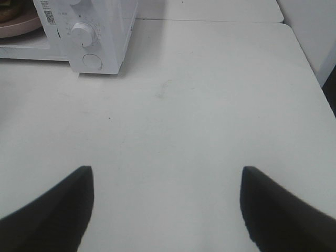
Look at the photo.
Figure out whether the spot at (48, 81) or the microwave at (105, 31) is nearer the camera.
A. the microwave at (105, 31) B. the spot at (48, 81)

A. the microwave at (105, 31)

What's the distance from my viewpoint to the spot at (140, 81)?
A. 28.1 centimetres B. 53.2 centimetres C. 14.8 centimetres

B. 53.2 centimetres

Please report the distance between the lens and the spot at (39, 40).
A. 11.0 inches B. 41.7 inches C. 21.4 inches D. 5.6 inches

C. 21.4 inches

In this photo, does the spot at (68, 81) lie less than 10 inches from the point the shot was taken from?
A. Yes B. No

B. No

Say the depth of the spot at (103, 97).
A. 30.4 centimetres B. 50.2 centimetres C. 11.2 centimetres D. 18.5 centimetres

B. 50.2 centimetres

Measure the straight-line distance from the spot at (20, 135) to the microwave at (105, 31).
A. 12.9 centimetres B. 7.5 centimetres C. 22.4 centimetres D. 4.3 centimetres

C. 22.4 centimetres

